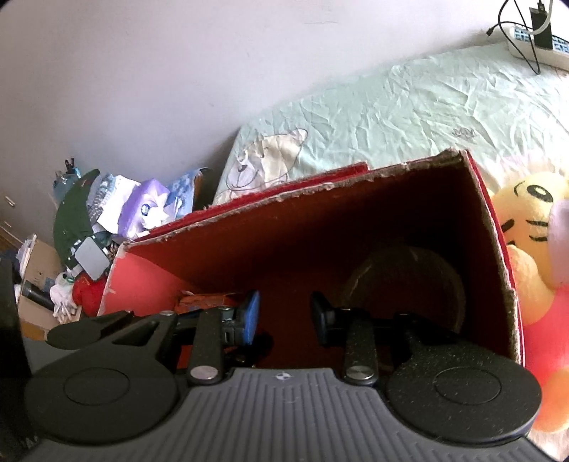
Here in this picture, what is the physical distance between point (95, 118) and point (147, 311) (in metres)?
0.527

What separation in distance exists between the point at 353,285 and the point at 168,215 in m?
0.408

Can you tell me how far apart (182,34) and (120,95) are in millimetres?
199

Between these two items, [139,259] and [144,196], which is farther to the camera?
[144,196]

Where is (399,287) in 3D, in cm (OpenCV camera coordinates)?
(7.1, 3.3, 14.6)

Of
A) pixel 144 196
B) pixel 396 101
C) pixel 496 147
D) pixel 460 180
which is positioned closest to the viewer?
pixel 460 180

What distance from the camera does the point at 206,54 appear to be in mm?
378

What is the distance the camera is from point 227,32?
34.4cm

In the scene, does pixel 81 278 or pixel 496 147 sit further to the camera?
pixel 81 278

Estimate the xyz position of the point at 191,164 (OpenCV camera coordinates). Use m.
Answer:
(-0.212, -0.161, 0.581)

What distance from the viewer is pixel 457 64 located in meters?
0.288

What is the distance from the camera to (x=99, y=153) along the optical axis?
548 mm

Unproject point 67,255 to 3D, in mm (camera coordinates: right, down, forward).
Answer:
(-502, 53, 466)

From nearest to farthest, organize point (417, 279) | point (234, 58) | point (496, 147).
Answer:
point (417, 279), point (496, 147), point (234, 58)

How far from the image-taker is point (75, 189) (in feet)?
1.530

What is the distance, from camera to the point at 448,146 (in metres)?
0.233

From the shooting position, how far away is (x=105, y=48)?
0.330 metres

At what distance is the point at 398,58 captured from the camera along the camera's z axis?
363 millimetres

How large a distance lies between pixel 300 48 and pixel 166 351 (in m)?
0.472

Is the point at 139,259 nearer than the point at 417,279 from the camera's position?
No

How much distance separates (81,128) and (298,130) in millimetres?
549

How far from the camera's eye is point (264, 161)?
381 mm

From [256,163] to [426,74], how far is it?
310 millimetres
